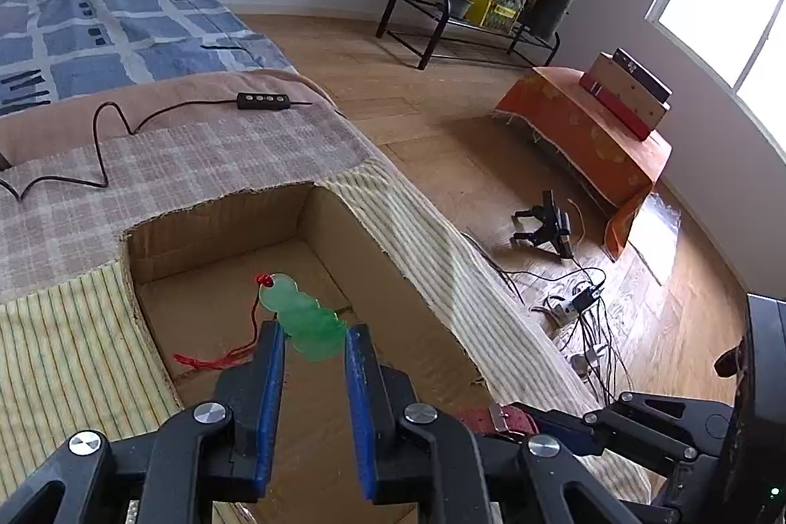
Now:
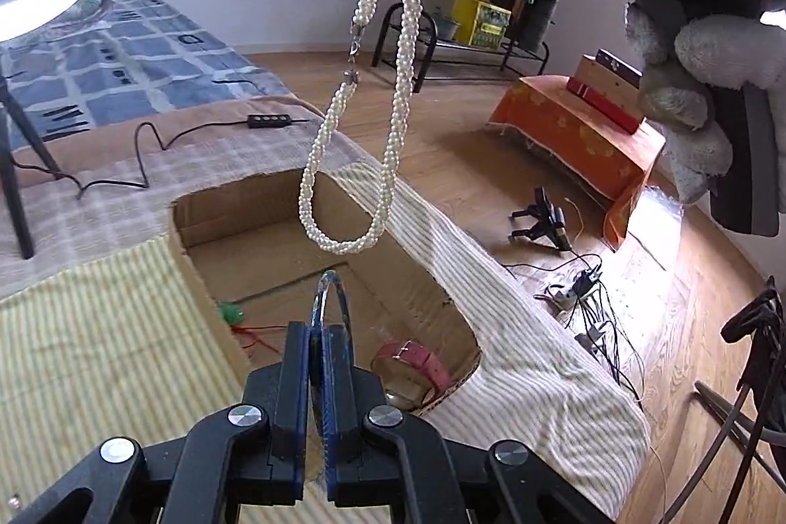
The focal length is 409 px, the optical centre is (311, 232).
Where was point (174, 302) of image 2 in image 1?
[130, 359]
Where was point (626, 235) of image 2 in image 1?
[626, 244]
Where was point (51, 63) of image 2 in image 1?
[22, 17]
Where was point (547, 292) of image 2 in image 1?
[546, 304]
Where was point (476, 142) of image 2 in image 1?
[480, 129]
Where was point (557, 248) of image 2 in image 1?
[558, 255]
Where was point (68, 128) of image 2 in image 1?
[26, 99]
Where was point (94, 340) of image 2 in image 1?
[32, 407]
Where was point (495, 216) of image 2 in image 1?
[497, 215]
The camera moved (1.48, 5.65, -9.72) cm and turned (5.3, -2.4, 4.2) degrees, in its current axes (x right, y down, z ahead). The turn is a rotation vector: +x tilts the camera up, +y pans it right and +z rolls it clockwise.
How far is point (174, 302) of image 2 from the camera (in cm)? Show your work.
In image 1: (130, 359)
Lens distortion: too large to triangulate
Depth ≈ 34.1 cm
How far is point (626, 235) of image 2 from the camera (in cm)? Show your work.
In image 1: (626, 244)
Lens distortion: too large to triangulate
Depth ≈ 129.5 cm
